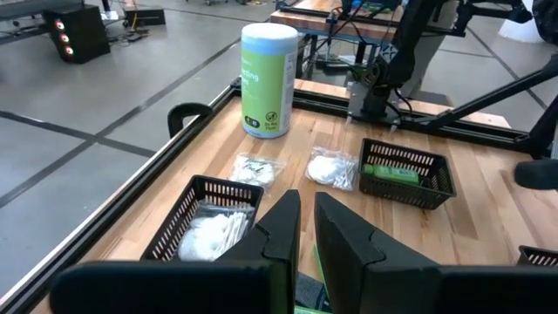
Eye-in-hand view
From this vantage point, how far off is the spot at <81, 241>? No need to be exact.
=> 0.4 m
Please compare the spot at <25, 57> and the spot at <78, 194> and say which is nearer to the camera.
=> The spot at <78, 194>
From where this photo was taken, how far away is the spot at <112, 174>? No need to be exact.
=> 1.8 m
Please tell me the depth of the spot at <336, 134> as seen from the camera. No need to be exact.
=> 0.7 m
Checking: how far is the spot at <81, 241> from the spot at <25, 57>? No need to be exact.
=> 4.0 m
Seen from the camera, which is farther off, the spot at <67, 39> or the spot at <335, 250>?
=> The spot at <67, 39>
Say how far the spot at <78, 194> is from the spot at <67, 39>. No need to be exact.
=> 2.3 m
